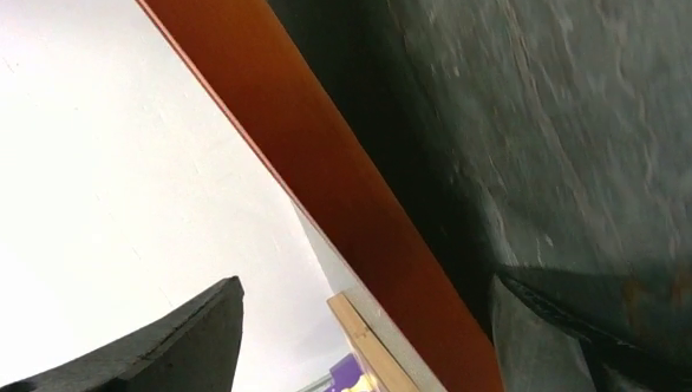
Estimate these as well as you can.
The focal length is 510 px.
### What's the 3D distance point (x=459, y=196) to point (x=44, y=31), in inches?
25.9 in

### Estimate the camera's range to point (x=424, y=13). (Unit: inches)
4.7 in

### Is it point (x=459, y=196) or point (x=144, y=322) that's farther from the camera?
point (x=144, y=322)

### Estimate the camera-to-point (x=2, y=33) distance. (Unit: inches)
24.7 in

